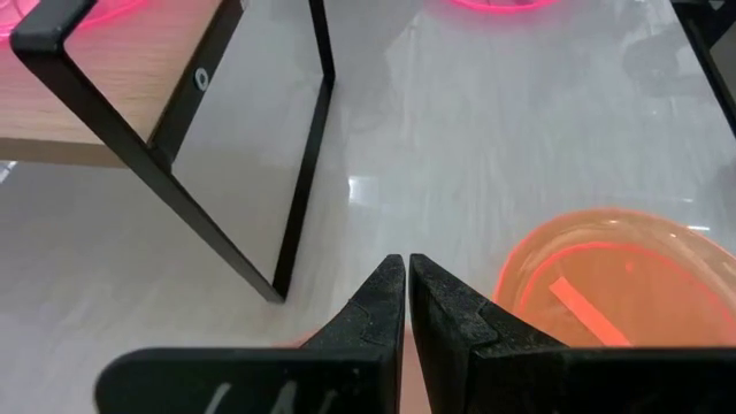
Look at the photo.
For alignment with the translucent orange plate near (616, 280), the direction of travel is right.
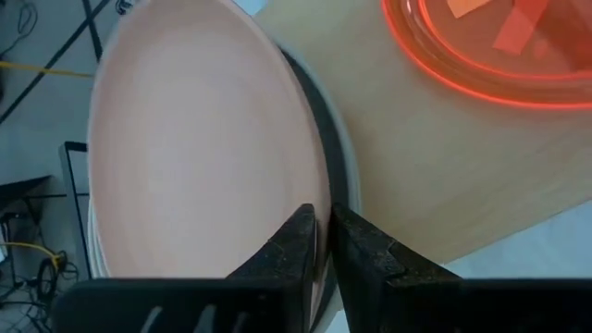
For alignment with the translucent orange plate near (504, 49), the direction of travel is right.
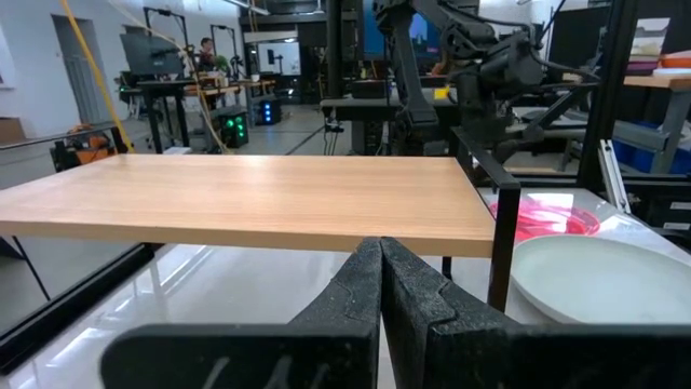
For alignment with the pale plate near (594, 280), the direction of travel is right.
